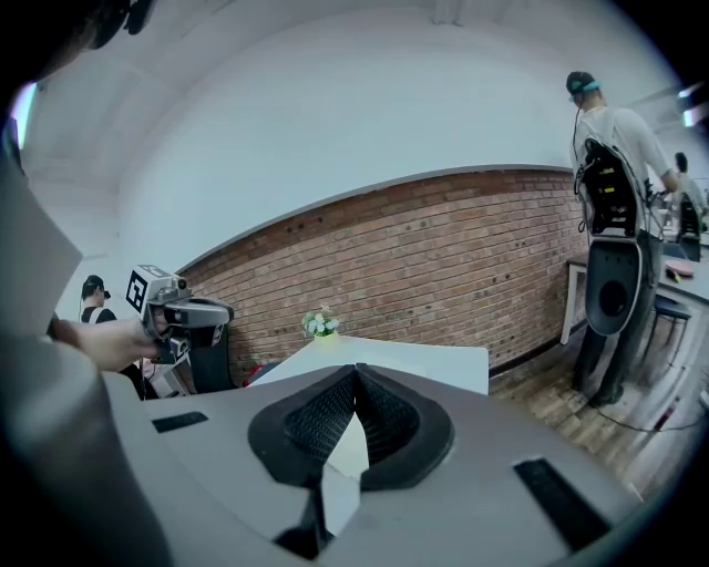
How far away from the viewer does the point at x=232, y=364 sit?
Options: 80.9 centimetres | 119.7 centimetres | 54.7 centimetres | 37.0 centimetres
119.7 centimetres
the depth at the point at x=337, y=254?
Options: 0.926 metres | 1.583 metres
0.926 metres
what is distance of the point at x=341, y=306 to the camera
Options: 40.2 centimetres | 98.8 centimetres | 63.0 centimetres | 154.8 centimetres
98.8 centimetres
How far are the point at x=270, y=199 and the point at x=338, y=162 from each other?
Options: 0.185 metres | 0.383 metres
0.383 metres
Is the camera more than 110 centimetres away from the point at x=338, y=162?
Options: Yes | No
No
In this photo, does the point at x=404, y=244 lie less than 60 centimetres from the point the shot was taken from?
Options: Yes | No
No
